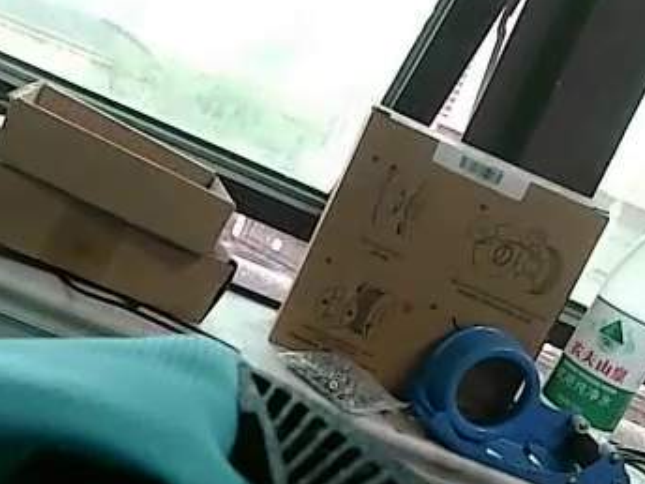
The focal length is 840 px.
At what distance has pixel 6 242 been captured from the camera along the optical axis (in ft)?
1.711

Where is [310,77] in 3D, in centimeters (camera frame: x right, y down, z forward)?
(-1.3, -17.5, 90.2)

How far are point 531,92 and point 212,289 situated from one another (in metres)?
0.309

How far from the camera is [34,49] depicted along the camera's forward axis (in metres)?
0.877

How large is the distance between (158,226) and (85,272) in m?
0.057

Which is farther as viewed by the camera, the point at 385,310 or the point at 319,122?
the point at 319,122

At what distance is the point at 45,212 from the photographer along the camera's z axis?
0.522 metres

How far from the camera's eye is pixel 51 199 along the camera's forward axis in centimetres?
52.0

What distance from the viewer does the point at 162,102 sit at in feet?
2.960

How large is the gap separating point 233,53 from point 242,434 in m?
0.808

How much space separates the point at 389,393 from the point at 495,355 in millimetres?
85

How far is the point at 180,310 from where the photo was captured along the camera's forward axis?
570 millimetres

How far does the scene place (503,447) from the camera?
604 mm

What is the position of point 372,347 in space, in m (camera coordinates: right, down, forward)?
(0.036, 0.077, 0.617)

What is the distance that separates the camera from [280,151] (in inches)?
36.38

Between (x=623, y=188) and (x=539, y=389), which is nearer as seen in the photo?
(x=539, y=389)

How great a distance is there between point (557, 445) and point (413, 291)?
0.508 ft

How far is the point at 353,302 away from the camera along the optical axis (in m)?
0.611

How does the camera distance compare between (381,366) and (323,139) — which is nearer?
(381,366)

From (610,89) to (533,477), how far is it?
309 mm

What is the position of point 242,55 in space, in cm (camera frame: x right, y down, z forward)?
(-8.4, -19.7, 89.3)
